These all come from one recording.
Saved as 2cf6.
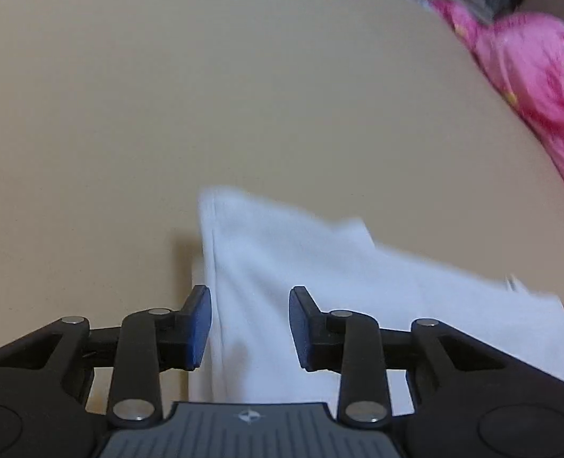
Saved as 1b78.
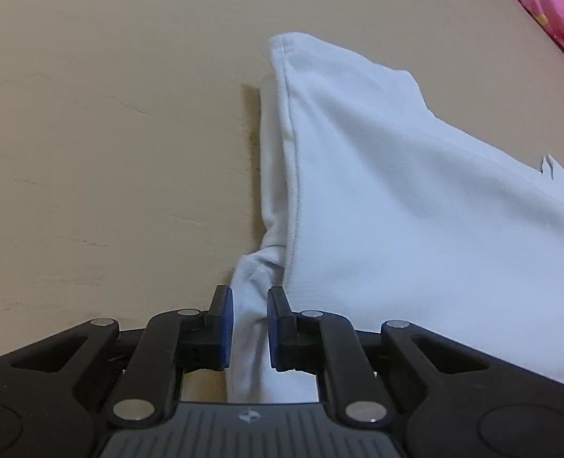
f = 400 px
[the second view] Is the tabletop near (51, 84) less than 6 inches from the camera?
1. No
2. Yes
1
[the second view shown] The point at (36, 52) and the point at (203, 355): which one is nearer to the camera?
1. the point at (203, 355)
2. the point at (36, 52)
1
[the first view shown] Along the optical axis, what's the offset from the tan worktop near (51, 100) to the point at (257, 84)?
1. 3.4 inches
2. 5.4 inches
2
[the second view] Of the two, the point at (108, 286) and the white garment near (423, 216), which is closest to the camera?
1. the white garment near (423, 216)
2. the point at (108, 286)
2
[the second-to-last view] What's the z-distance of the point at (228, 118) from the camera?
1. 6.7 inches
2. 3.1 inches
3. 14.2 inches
3
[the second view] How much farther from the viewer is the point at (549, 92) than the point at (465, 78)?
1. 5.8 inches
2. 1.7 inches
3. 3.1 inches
1
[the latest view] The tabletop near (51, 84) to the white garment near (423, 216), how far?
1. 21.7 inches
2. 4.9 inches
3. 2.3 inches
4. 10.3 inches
4
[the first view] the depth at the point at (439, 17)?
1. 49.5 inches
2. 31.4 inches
1
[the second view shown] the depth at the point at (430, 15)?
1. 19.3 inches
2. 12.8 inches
1
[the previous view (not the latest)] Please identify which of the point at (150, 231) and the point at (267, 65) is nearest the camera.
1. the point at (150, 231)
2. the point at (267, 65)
1
